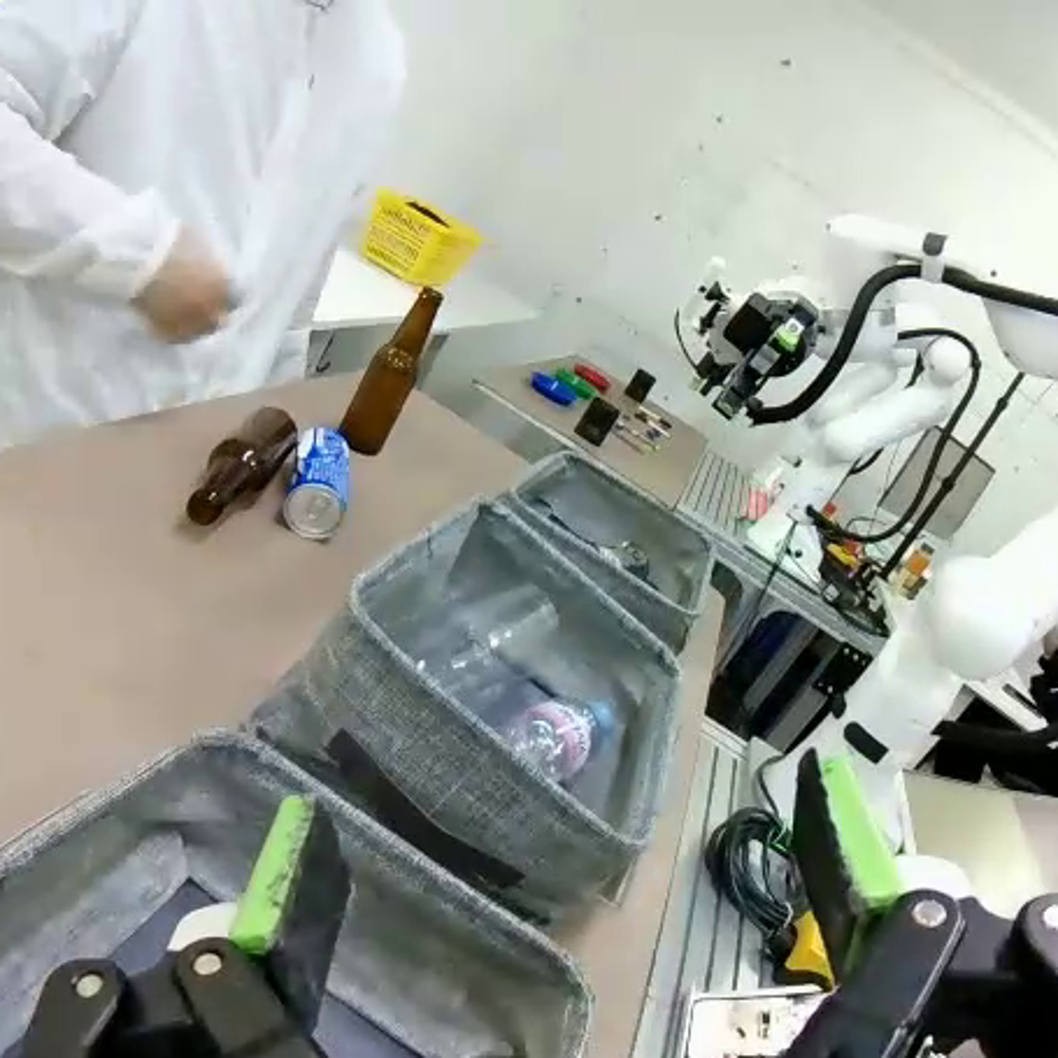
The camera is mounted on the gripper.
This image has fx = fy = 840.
1. Would you mind estimating how wide the blue can seen at x=319, y=482 is?
Around 5.2 cm.
